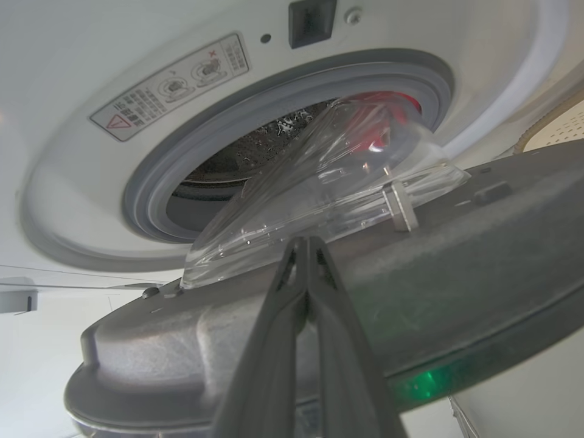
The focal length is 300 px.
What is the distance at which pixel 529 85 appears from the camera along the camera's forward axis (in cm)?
26.2

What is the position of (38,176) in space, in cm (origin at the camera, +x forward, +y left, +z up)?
(19.3, 16.3, 2.8)

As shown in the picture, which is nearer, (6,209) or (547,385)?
(6,209)

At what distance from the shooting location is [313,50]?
0.564ft

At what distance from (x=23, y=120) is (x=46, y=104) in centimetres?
1.7

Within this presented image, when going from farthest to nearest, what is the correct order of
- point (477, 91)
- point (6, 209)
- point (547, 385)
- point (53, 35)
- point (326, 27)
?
point (547, 385) > point (477, 91) > point (6, 209) > point (326, 27) > point (53, 35)

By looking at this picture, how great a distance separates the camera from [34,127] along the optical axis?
15.7 cm

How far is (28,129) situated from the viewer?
0.516 ft

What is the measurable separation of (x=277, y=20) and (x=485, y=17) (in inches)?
5.27

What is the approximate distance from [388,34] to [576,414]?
0.780m

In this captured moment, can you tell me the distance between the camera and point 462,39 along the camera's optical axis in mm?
201

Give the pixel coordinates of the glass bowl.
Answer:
(333, 177)

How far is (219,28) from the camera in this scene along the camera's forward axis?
0.143 metres

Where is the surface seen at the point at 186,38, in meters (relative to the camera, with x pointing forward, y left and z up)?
(0.141, 0.048, 0.082)

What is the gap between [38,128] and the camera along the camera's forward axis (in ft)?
0.518

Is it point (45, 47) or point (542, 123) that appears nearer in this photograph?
point (45, 47)

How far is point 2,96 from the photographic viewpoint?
13.5 centimetres

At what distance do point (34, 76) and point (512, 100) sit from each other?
1.188 feet
